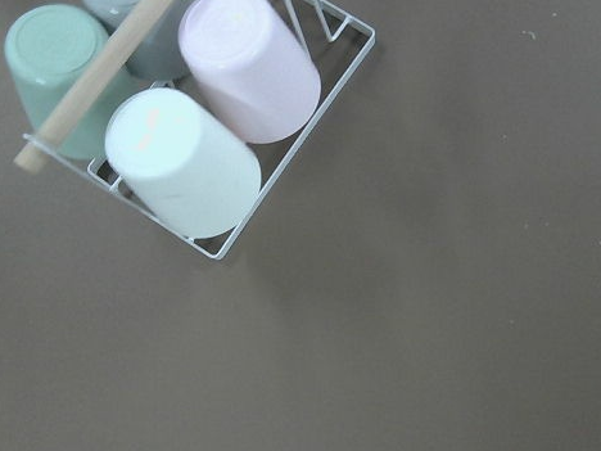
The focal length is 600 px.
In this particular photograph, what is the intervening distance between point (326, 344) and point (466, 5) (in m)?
0.301

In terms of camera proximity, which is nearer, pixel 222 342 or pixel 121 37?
pixel 121 37

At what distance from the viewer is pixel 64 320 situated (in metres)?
0.476

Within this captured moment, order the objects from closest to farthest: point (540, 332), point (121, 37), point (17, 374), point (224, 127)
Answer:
point (121, 37) → point (224, 127) → point (540, 332) → point (17, 374)

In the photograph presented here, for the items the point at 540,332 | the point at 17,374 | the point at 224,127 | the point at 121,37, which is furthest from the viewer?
the point at 17,374

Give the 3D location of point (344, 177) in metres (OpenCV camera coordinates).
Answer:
(0.035, -0.038, 0.474)

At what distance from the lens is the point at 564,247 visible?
1.459 feet

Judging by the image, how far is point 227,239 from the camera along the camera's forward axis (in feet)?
1.529

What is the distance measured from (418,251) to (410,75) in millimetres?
146

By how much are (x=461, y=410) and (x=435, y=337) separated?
0.055m

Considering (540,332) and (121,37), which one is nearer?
(121,37)

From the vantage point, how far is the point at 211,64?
1.103ft

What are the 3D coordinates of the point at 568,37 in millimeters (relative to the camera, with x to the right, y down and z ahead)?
(218, -153, 477)

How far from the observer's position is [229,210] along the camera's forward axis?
1.229 feet

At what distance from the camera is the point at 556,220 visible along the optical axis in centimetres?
44.9

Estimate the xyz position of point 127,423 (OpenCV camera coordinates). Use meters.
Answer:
(-0.129, 0.148, 0.455)

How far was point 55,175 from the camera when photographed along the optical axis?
0.501 m

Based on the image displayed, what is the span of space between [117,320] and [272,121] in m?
0.208

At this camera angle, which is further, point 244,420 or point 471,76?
point 471,76

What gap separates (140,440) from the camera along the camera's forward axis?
0.452 metres

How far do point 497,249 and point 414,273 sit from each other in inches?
2.59

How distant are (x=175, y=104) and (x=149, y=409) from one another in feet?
0.801

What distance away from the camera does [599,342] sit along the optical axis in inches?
16.88
